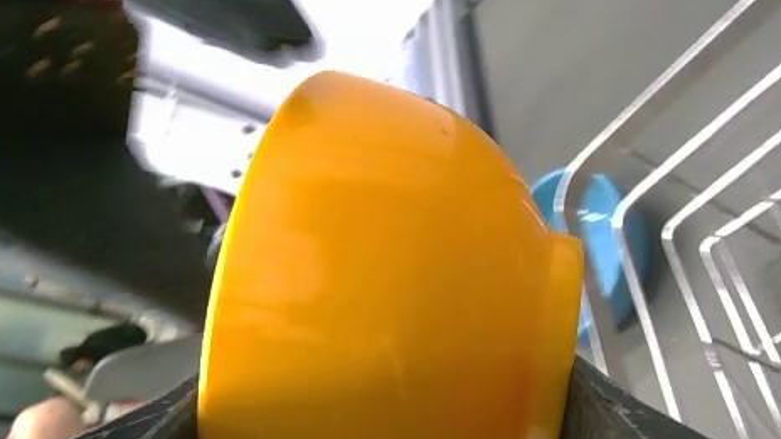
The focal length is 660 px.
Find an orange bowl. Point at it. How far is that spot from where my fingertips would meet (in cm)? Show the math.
Where the fingertips would meet: at (399, 361), depth: about 14.9 cm
Orange bowl: at (391, 340), depth: about 10.7 cm
Forward = object depth - fingertip depth = 10.7 - 14.9 = -4.2 cm
Right of the fingertips: about 0.0 cm
Down from the fingertips: about -0.9 cm
Total distance = sqrt(forward^2 + right^2 + down^2) = sqrt((-4.2)^2 + 0.0^2 + (-0.9)^2) = 4.3 cm
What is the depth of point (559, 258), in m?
0.128
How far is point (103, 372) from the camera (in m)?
2.537
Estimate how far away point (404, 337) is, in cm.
10.8
